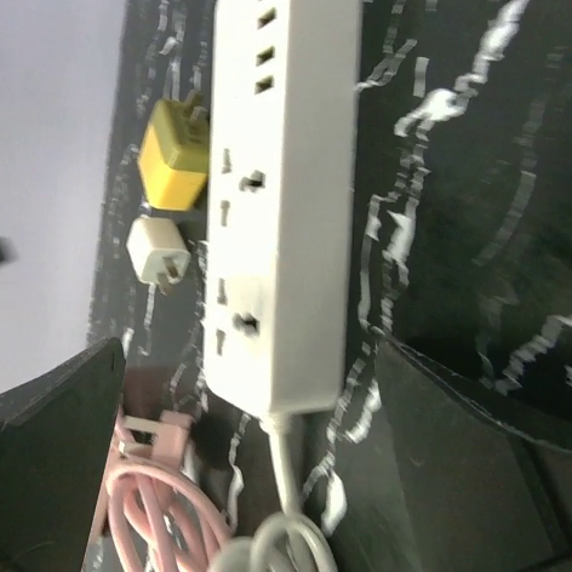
1. A gripper sweeps horizontally across the image from the right edge to the left edge. Which does it pass first, the yellow plug near 173,154 or the white power strip?
the white power strip
2. In a horizontally flipped copy of this photo, which side of the yellow plug near 173,154 would the white power strip be on: right or left?
left
3. Suppose the white plug near 158,251 gets bumped rightward in the photo. Does that move it toward the centre?
yes
4. Could a small rightward step, from the camera's view, help line the gripper up with the white plug near 158,251?
no
5. Would the white power strip lead if the white plug near 158,251 and the white power strip got reeled in toward the camera together?
yes
6. If you crop this photo a little at a time from the bottom edge, which of the white power strip or the white plug near 158,251 gets cut off first?
the white plug
